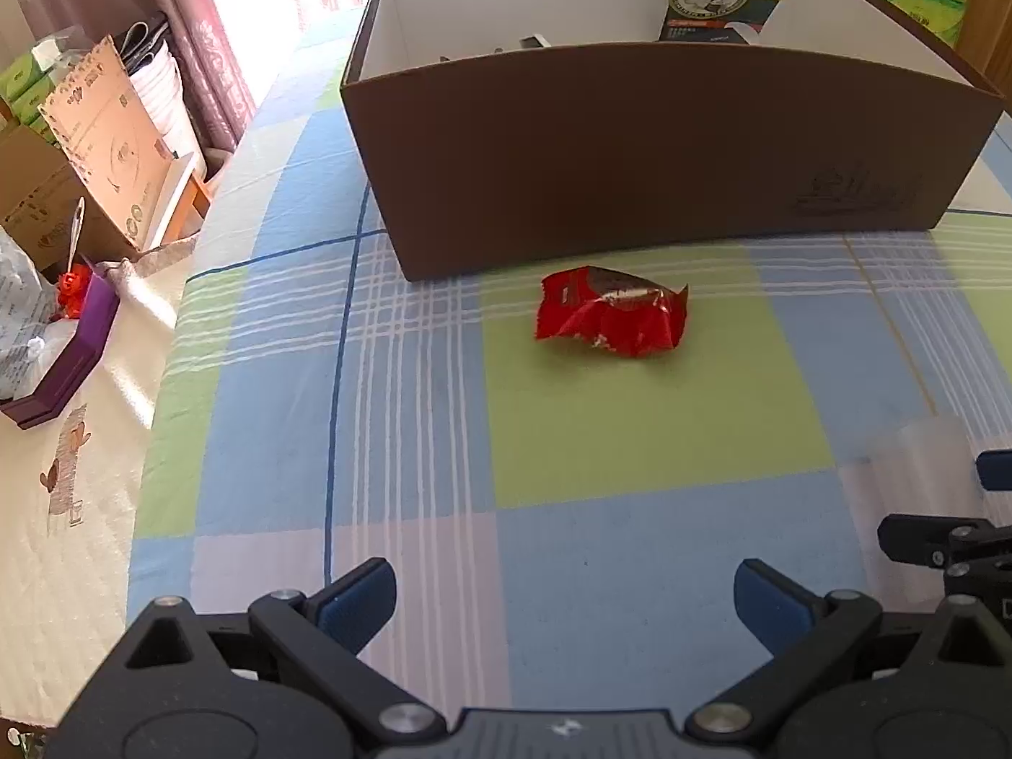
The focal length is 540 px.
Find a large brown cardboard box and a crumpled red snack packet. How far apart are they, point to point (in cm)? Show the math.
Large brown cardboard box: at (670, 161), depth ≈ 21.8 cm
Crumpled red snack packet: at (612, 312), depth ≈ 22.3 cm
Gap in the image plane ≈ 7.7 cm
Depth gap = 22.3 - 21.8 = 0.5 cm
Straight-line distance = sqrt(gap in the image plane^2 + depth gap^2) = sqrt(7.7^2 + 0.5^2) = 7.7 cm
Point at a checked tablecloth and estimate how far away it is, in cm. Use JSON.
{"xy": [649, 443], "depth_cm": 22.3}
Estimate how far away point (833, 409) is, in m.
0.228
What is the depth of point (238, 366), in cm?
24.6
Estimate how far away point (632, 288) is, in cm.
22.2
